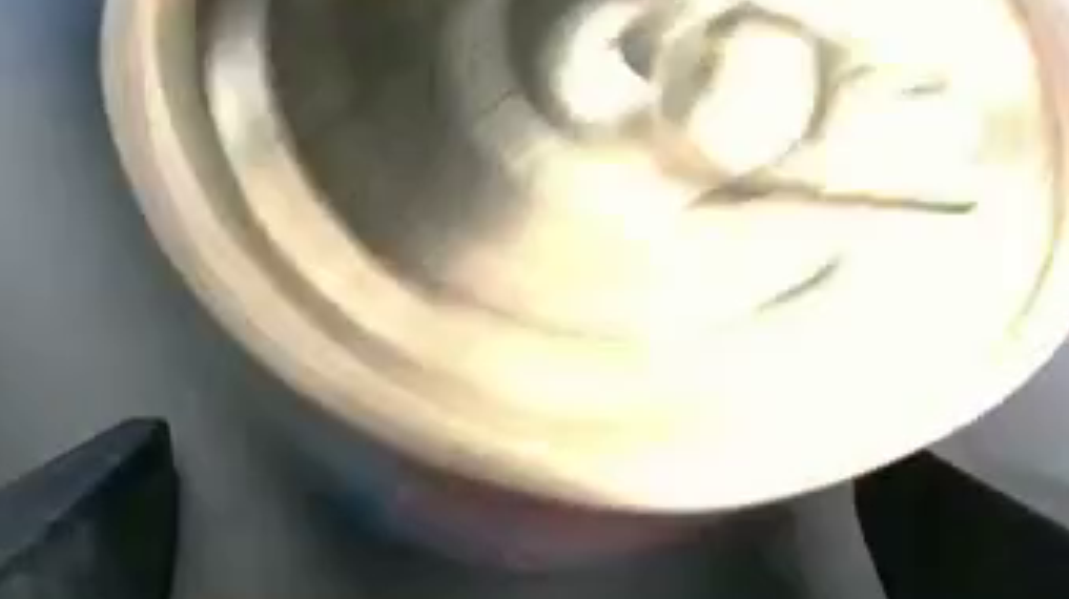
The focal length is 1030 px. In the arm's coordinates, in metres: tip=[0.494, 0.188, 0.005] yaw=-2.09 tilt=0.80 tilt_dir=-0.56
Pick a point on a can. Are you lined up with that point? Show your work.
Can: at (597, 96)
Going straight down, the gripper lands at: (543, 474)
Gap right in the picture: about 0.000 m
Gap up in the picture: about 0.020 m
Picture right, in the arm's axes = (cos(yaw), sin(yaw)) = (cos(-2.09), sin(-2.09)) = (-0.496, -0.868)
Picture up, in the arm's axes = (-sin(yaw), cos(yaw)) = (0.868, -0.496)
Move = gap right * picture right + gap up * picture up = 0.000 * (-0.496, -0.868) + 0.020 * (0.868, -0.496) = (0.017, -0.010) m
Target = tip + move = (0.494, 0.188) + (0.017, -0.010) = (0.511, 0.178) m
Length of the move = sqrt(0.017^2 + (-0.010)^2) = 0.01972 m
Lined up (within 0.02 m)? 0.01972 < 0.02, so yes
